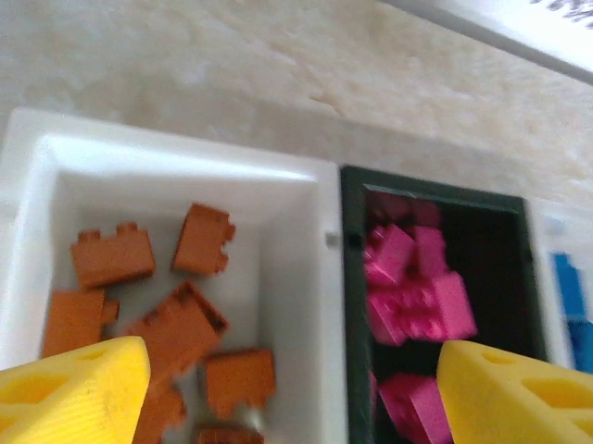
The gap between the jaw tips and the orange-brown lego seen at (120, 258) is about 10.2 centimetres.
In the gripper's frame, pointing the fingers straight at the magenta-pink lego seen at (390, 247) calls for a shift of 5.7 centimetres to the right and 3.4 centimetres down.
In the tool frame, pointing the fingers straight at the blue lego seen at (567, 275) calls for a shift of 18.0 centimetres to the right and 6.1 centimetres down.
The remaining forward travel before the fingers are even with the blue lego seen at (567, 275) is 13.0 centimetres.
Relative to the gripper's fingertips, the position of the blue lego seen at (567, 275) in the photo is higher.
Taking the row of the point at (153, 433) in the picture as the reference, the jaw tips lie above it.
